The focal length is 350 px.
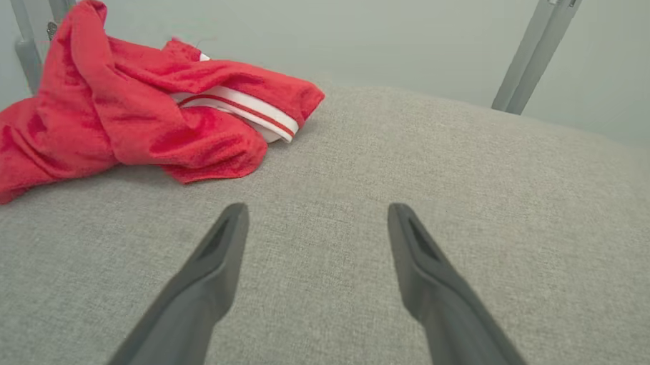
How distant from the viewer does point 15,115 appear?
0.737ft

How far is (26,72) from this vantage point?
715mm

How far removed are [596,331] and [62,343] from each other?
0.277 meters

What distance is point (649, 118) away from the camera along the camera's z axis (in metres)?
0.711

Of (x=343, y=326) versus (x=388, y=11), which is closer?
(x=343, y=326)

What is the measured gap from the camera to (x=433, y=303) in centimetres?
7.8

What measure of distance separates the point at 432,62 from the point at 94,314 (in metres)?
0.718

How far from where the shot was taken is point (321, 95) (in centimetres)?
30.0

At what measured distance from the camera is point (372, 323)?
0.180 m

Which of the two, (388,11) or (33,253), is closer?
(33,253)

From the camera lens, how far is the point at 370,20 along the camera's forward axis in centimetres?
69.7

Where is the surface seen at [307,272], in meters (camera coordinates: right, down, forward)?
(-0.010, 0.051, 0.197)

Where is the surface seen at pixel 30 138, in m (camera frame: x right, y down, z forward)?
(-0.186, -0.028, 0.208)

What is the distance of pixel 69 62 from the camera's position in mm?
229

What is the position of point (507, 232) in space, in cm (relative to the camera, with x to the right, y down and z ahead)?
(12.5, 3.5, 24.3)

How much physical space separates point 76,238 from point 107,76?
10.2 cm

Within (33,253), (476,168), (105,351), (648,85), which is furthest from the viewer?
(648,85)

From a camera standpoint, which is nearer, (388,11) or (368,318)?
(368,318)

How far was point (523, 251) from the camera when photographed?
232 mm

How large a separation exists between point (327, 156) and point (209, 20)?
621 millimetres

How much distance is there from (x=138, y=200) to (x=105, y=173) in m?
0.040

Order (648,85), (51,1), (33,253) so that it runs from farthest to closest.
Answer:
(51,1), (648,85), (33,253)

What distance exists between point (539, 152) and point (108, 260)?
0.372 metres
